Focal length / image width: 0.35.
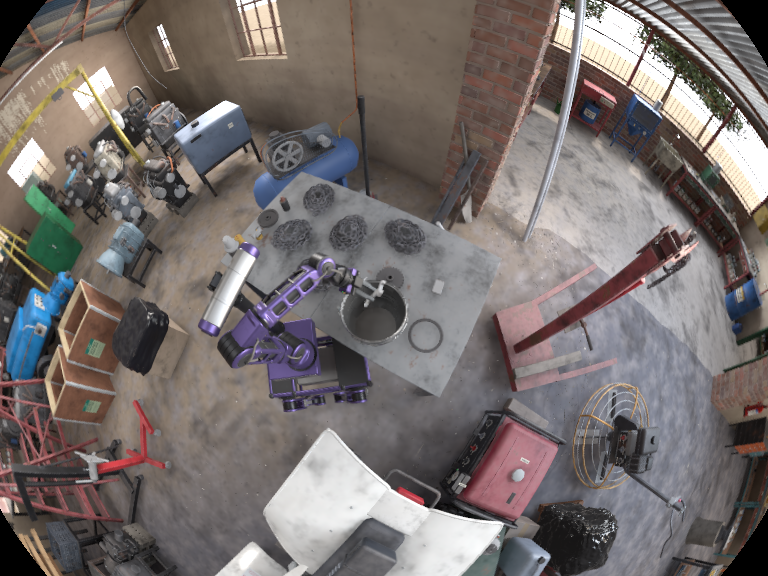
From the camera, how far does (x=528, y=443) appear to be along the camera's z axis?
4.191 feet

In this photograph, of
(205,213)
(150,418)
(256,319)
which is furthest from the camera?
(205,213)

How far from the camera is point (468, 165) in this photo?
6.569 feet

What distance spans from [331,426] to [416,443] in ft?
2.138

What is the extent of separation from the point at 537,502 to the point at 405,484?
1188 millimetres

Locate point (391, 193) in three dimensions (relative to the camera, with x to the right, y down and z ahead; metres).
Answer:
(0.080, -1.002, 2.712)

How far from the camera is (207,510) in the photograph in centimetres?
140.2

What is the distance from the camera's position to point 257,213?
2640mm

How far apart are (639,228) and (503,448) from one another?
389.8 cm

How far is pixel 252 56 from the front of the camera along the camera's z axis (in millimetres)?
2387

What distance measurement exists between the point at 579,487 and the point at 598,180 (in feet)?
13.552

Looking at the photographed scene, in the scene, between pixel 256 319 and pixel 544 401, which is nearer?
pixel 256 319

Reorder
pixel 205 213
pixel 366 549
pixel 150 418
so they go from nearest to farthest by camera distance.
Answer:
pixel 366 549
pixel 150 418
pixel 205 213

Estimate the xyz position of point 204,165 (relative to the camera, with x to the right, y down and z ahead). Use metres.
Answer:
(-2.066, -1.410, 2.364)

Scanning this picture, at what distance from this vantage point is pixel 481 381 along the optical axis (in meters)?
1.935

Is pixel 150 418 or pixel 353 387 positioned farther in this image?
pixel 150 418

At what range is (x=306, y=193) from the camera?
65.04 inches

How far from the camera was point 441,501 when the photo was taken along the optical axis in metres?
1.546

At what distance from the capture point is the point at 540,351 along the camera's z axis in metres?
1.849

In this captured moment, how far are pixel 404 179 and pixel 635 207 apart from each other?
3859mm

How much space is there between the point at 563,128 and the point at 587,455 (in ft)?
9.054

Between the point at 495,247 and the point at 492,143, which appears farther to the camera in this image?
the point at 495,247

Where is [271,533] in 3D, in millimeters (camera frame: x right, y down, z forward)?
(-920, 2008, 1384)
